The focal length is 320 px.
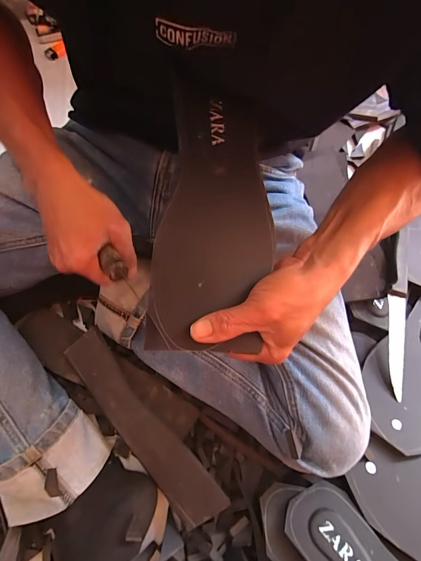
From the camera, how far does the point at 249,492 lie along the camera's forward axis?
1.223ft

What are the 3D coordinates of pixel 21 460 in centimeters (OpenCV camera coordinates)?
(-19.9, 19.0, 32.9)

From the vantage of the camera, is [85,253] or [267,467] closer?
[85,253]

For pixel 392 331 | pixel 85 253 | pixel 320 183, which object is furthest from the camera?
pixel 320 183

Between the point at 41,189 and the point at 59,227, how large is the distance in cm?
3.9

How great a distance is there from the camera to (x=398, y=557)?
0.998ft

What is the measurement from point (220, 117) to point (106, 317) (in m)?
0.281

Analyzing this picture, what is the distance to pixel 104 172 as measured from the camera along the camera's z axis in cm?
38.8

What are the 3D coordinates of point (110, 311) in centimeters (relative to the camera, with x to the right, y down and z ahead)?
(-13.3, 4.1, 41.9)

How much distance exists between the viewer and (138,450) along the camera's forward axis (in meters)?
0.379

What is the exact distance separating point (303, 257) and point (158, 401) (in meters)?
0.263

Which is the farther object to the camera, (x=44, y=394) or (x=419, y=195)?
(x=44, y=394)

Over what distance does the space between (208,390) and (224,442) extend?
0.077 metres

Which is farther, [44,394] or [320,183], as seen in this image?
[320,183]

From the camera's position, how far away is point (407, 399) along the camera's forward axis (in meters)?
0.388

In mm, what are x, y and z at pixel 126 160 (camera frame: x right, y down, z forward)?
(-99, -142, 373)

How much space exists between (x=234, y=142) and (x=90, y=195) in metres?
0.139

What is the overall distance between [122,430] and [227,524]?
164 millimetres

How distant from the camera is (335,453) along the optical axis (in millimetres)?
307

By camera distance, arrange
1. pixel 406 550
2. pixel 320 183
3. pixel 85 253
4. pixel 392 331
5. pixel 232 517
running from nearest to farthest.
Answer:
pixel 85 253, pixel 406 550, pixel 232 517, pixel 392 331, pixel 320 183

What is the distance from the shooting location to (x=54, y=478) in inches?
13.03

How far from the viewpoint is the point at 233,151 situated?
0.286 metres

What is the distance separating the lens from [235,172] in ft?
0.925
